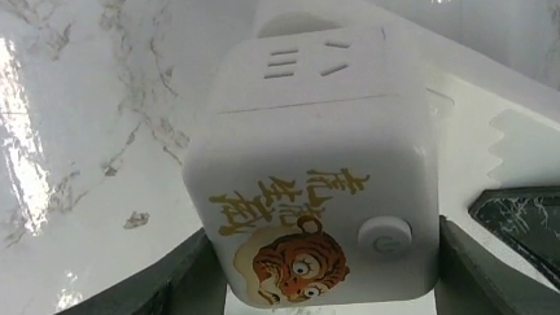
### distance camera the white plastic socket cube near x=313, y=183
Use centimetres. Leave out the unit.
10.7

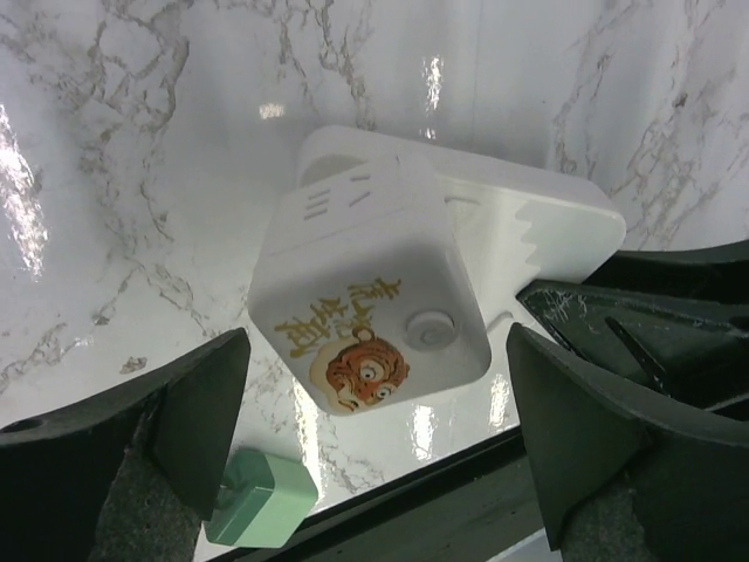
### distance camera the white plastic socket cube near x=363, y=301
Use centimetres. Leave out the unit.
10.6

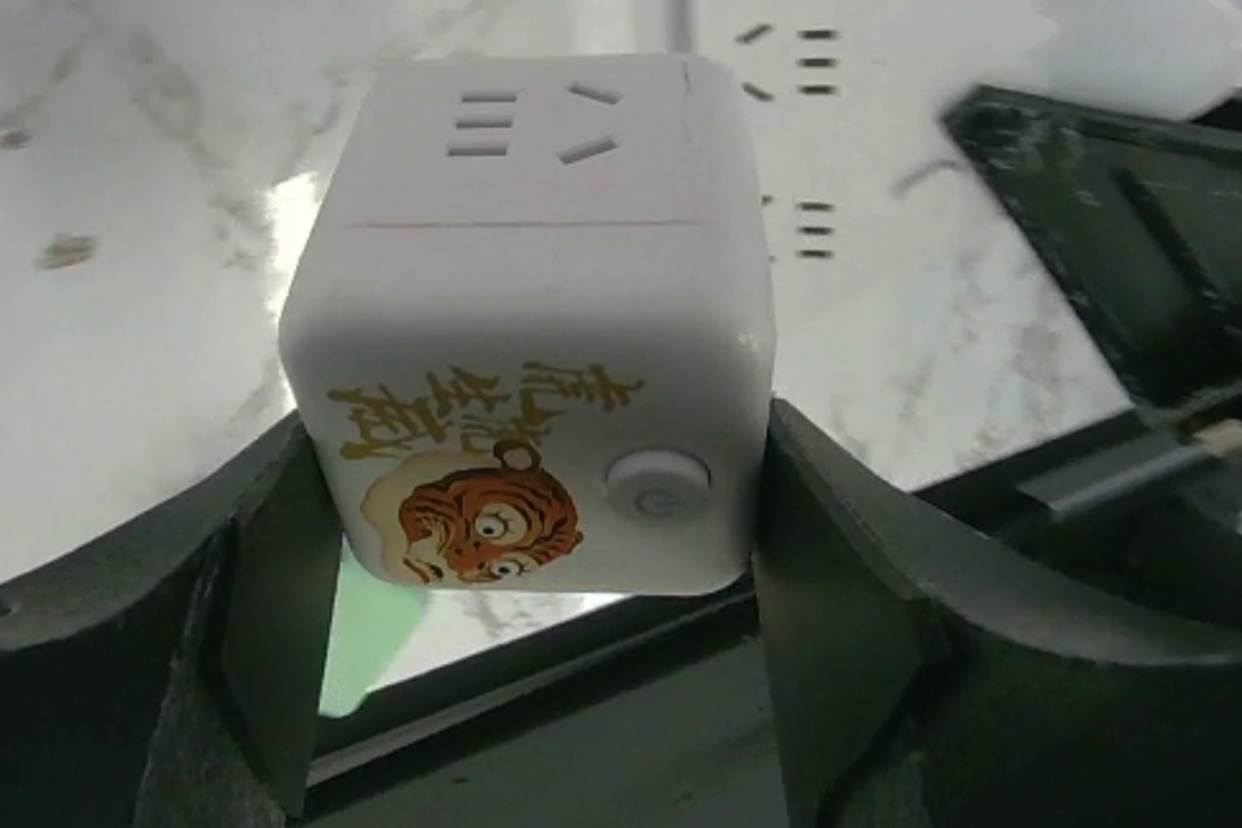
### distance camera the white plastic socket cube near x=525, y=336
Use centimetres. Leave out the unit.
10.8

